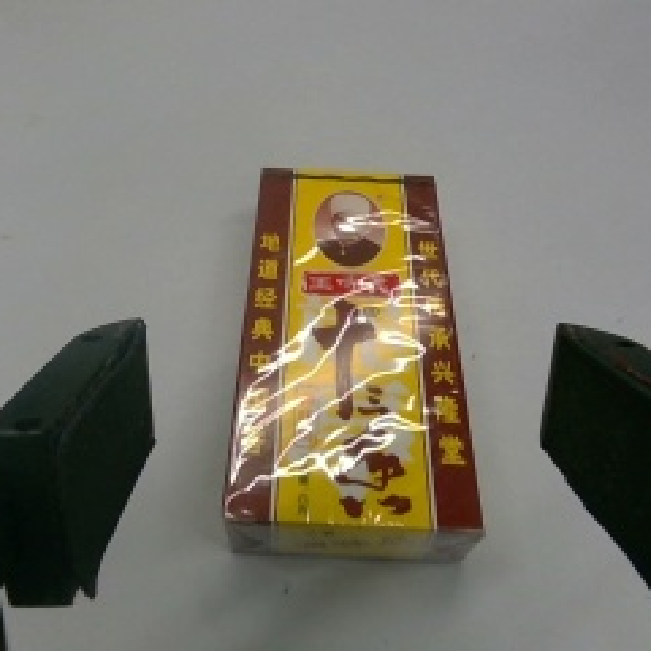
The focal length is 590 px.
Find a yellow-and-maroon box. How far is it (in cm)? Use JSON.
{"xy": [351, 481], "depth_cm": 13.4}
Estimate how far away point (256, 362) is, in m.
0.152
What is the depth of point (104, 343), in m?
0.088
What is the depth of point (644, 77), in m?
0.278
